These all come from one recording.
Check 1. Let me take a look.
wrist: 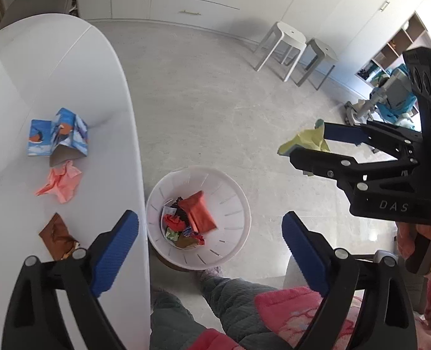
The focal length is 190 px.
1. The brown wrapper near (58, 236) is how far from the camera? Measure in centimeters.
14.0 cm.
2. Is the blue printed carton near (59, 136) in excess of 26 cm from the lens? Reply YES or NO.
NO.
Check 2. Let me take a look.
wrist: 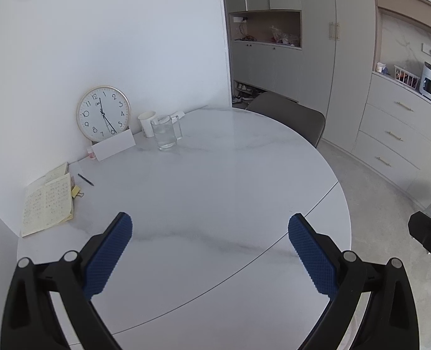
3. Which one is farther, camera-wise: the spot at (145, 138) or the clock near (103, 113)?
The spot at (145, 138).
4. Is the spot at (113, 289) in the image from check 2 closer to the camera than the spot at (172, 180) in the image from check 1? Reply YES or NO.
YES.
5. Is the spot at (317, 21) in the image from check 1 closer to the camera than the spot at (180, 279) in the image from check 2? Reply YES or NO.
NO.
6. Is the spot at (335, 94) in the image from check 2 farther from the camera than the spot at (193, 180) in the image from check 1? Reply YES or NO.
YES.
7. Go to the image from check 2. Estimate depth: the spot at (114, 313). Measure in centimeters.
30.0 cm.
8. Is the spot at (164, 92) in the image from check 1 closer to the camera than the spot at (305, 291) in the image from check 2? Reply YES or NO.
NO.
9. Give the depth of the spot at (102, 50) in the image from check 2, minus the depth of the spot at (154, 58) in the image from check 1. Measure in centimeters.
-60.9 cm.
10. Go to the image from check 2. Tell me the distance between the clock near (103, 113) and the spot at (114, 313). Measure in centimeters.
71.9 cm.
